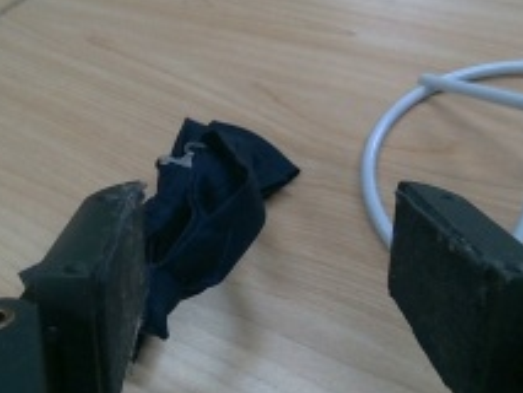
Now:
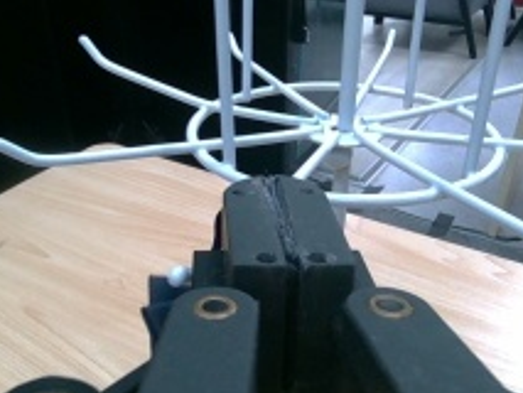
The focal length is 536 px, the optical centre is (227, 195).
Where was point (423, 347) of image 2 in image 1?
on the gripper
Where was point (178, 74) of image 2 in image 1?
out of view
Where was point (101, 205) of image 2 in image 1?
out of view
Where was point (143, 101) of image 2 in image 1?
out of view
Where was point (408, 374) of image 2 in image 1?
on the gripper
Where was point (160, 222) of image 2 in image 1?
out of view
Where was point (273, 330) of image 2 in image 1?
on the gripper
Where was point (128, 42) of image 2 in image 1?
out of view
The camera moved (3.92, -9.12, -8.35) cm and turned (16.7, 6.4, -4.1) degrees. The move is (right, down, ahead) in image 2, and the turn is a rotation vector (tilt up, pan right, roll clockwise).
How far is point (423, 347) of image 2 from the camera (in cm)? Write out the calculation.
Same point in image 1: it moves with the camera, so can't triangulate
Depth: about 6.3 cm
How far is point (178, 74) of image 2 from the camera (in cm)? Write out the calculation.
Same point in image 1: out of view, so can't triangulate
Depth: about 144.0 cm
